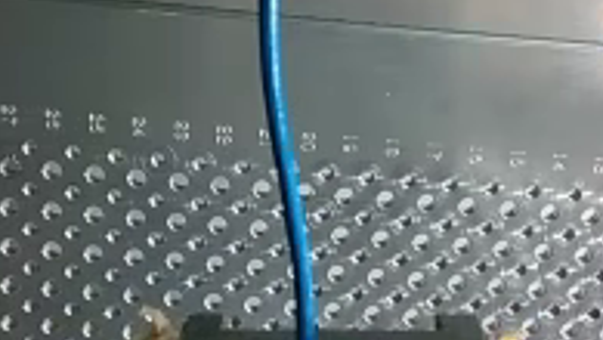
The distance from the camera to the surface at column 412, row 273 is 45.7 cm.
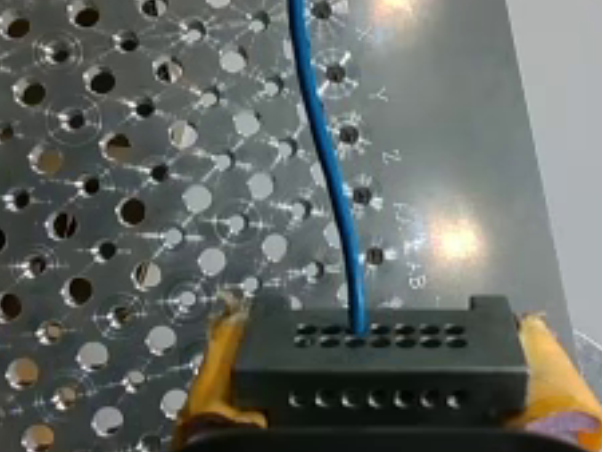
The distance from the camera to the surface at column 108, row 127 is 24.6 cm.
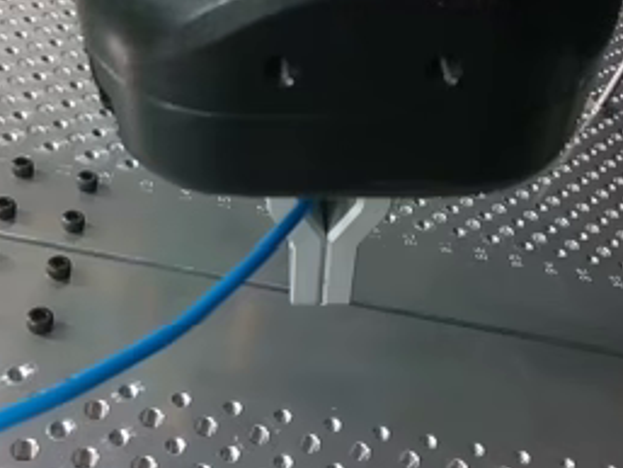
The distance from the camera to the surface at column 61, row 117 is 38.2 cm.
